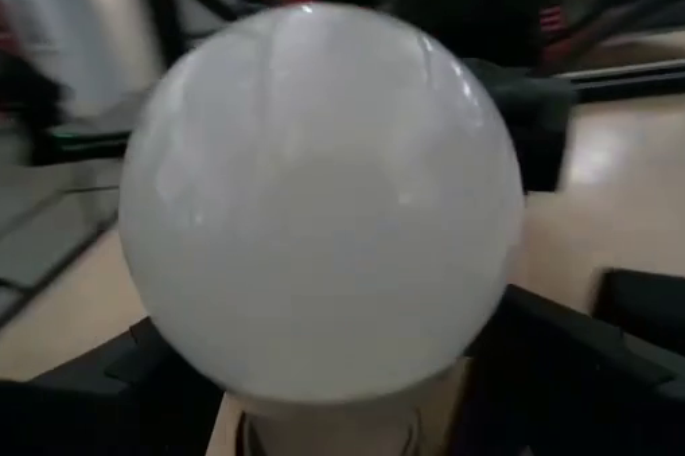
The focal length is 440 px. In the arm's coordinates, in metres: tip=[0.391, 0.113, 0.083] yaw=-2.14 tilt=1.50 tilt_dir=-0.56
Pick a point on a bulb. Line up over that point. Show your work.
Bulb: pixel (322, 186)
Going straight down, the gripper lands: below the image
Offset right in the image ≈ -0.004 m
Offset up in the image ≈ -0.037 m, after correcting for the viewing angle (in raw pixels, the point is above the landing spot)
Image right, in the arm's axes = (cos(yaw), sin(yaw)) = (cos(-2.14), sin(-2.14)) = (-0.539, -0.842)
Image up, in the arm's axes = (-sin(yaw), cos(yaw)) = (0.842, -0.539)
Move = offset right · image right + offset up · image up = -0.004 · (-0.539, -0.842) + (-0.037) · (0.842, -0.539) = (-0.029, 0.023) m
Goal = tip + move = (0.391, 0.113) + (-0.029, 0.023) = (0.362, 0.136) m
Length of the move = √((-0.029)² + 0.023²) = 0.037 m
Lined up to begin with (within 0.02 m)? 0.037 ≥ 0.02, so no
